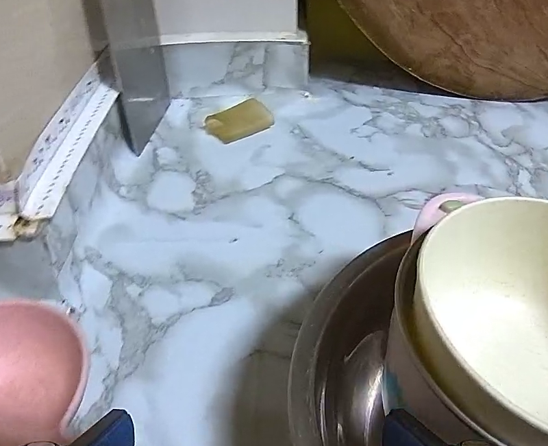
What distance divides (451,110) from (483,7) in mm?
105

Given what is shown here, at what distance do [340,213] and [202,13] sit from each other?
0.743ft

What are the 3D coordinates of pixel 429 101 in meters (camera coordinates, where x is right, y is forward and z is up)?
(0.148, 0.471, 0.119)

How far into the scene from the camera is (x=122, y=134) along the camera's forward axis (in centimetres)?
38.9

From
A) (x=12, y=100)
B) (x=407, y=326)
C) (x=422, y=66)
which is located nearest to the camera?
(x=407, y=326)

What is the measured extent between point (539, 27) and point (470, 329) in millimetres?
379

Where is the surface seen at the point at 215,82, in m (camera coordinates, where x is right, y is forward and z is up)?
(-0.053, 0.462, 0.131)

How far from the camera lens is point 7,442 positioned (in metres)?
0.17

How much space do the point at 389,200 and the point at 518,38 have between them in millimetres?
242

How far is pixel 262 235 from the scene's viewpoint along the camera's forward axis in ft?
1.06

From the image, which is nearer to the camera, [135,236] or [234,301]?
[234,301]

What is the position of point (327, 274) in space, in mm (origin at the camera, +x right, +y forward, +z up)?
(31, 297, -29)

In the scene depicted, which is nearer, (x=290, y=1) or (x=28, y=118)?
(x=28, y=118)

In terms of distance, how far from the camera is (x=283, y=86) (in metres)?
0.46

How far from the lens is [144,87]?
15.69 inches

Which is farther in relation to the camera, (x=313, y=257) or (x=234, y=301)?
(x=313, y=257)

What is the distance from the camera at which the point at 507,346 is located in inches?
7.23

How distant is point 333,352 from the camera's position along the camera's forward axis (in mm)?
196

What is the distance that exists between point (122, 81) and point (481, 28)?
12.55 inches

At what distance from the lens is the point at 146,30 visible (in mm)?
391

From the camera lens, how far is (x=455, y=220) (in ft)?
0.59

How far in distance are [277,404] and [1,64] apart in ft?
0.72

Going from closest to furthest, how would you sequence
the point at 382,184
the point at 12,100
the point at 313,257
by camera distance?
the point at 12,100 → the point at 313,257 → the point at 382,184
